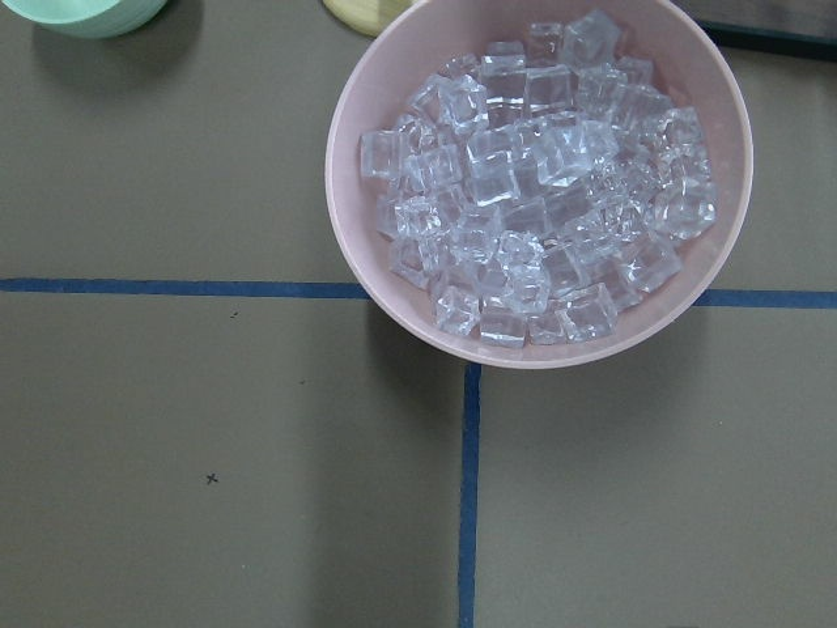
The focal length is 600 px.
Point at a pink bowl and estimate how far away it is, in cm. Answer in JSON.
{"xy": [437, 32], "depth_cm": 32.6}
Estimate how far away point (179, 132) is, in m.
0.426
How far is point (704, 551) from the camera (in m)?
0.350
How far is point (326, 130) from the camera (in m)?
0.412
